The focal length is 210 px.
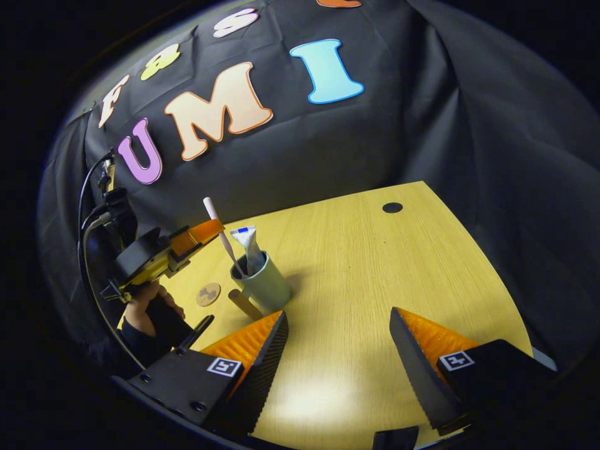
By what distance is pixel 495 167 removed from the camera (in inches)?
15.02

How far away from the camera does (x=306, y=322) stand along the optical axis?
28.9cm

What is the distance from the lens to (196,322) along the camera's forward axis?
36.5 centimetres

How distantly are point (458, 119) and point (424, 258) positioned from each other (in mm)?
551

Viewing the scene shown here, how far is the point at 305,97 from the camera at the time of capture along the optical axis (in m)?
0.469

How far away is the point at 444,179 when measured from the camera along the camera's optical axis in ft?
1.730

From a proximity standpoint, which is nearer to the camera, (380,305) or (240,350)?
(240,350)

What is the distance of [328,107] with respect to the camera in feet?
1.560

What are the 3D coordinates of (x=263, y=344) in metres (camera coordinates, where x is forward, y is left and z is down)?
(0.098, 0.025, 0.078)

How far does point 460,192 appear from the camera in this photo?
0.535 m

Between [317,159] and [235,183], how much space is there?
29.9 centimetres

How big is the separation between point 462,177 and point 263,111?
2.297 feet

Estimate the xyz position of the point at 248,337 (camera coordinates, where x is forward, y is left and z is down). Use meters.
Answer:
(0.105, 0.036, 0.078)

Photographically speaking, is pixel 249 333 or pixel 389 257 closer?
pixel 249 333

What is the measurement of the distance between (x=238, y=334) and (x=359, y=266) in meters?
0.291

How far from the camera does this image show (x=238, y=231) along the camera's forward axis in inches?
12.67

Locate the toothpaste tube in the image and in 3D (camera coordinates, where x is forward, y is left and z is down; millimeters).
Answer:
(247, 245), at (310, 84, 37)

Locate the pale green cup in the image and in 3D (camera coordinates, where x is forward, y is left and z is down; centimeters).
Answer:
[262,286], at (30.2, 6.3, 10.9)

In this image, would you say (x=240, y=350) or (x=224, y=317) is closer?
(x=240, y=350)

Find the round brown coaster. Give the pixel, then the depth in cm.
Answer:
(208, 294), 44.1 cm

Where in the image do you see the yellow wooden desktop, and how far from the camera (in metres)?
(374, 275), 0.322 metres
